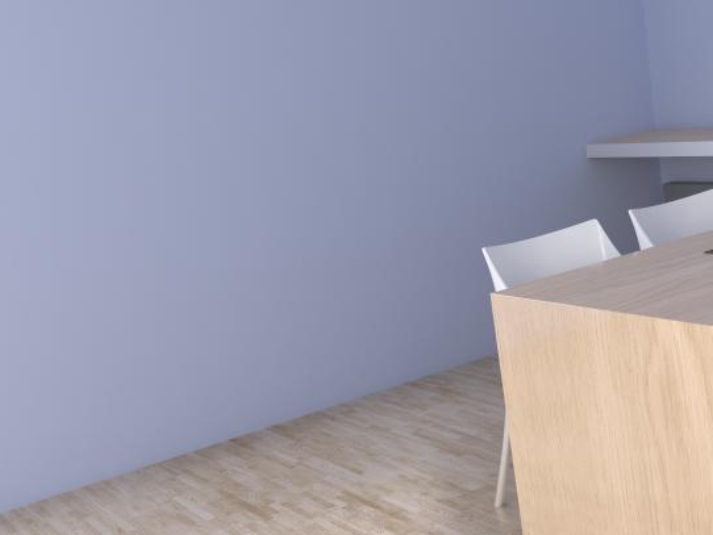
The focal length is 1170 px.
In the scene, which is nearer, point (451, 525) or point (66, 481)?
point (451, 525)

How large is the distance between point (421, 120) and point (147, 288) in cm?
138

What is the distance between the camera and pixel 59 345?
13.9 feet

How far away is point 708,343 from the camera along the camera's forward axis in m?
2.41

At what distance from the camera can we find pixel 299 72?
4626mm

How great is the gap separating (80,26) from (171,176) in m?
0.62

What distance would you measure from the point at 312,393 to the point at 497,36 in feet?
5.78

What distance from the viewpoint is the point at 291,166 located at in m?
4.64

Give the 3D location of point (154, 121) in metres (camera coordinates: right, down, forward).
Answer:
(-0.74, -0.54, 4.34)

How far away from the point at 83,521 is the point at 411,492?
112 centimetres

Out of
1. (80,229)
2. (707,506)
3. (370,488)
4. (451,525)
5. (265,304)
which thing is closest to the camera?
(707,506)

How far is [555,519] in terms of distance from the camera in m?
3.01

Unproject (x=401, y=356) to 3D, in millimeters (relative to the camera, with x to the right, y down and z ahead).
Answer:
(194, 381, 4962)

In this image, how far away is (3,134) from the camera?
4.07 m

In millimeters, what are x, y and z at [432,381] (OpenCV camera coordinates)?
(321, 485, 4931)

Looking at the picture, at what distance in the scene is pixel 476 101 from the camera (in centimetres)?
507

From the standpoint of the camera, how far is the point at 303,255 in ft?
15.4

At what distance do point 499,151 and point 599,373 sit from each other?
99.6 inches

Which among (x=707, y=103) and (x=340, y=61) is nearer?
(x=340, y=61)

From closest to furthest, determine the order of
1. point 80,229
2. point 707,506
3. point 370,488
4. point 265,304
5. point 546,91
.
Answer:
point 707,506, point 370,488, point 80,229, point 265,304, point 546,91

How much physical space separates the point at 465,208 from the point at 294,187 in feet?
2.76

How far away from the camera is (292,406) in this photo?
186 inches

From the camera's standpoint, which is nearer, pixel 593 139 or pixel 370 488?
pixel 370 488
